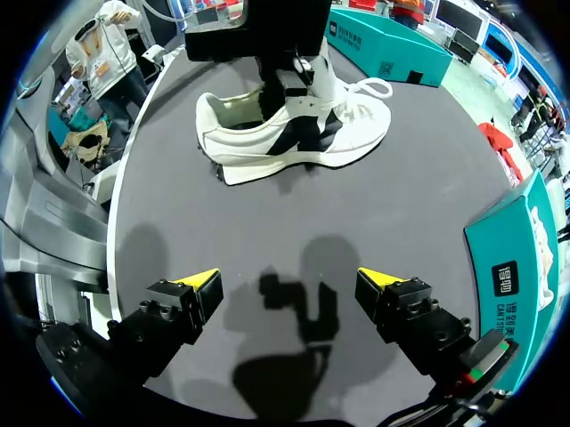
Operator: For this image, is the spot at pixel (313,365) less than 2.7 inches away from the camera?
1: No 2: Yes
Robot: 1
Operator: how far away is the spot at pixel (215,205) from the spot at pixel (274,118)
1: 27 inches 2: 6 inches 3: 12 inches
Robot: 2
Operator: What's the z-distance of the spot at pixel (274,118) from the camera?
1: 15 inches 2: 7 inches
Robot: 2
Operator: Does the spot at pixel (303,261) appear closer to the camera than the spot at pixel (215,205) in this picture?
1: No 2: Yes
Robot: 2
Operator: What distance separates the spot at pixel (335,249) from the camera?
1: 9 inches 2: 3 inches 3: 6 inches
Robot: 1
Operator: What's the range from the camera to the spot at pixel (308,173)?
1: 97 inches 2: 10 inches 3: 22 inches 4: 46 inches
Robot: 2
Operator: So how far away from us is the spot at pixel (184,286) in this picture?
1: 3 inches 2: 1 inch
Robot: 1
